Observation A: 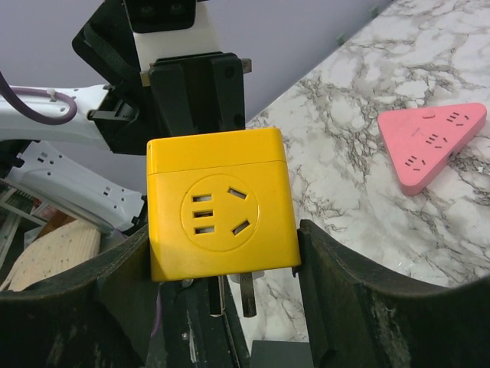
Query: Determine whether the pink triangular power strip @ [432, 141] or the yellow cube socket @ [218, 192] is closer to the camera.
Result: The yellow cube socket.
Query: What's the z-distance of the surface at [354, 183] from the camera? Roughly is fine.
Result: 48 centimetres.
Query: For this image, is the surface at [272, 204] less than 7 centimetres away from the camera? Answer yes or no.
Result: No.
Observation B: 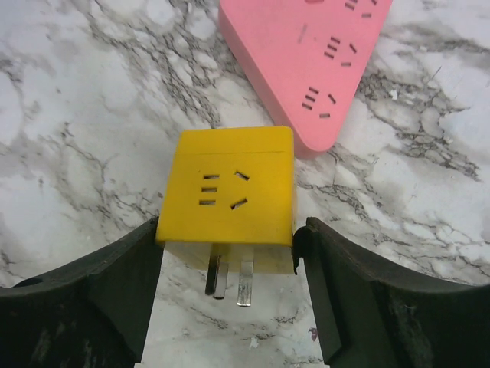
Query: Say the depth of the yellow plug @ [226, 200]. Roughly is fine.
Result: 13 centimetres.
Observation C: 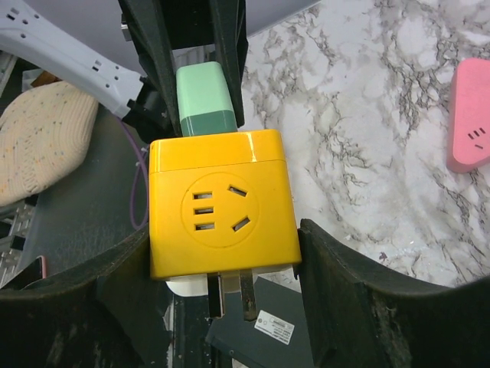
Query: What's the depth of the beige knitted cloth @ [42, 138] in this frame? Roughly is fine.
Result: 71 centimetres.
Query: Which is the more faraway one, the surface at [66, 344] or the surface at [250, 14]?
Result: The surface at [250, 14].
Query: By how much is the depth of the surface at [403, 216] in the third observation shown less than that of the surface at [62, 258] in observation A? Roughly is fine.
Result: 43 centimetres.
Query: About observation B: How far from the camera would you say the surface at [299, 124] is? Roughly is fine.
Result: 21 centimetres.
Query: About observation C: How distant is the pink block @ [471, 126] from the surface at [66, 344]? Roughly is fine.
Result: 41 centimetres.
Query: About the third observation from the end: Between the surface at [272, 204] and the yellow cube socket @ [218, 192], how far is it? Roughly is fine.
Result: 2 centimetres.
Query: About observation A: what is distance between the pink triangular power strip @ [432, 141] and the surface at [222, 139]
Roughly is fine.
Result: 39 centimetres.
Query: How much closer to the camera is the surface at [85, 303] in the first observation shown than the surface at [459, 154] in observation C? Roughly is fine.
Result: 26 centimetres.
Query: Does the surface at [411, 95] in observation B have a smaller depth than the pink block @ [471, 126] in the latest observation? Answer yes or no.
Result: Yes.
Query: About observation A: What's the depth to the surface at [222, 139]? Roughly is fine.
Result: 13 centimetres.
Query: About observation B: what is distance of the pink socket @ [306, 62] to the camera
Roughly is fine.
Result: 21 centimetres.
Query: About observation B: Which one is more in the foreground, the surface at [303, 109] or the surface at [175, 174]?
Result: The surface at [175, 174].
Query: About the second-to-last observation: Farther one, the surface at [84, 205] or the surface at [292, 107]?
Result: The surface at [84, 205].
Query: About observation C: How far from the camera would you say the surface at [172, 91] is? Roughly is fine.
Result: 15 centimetres.
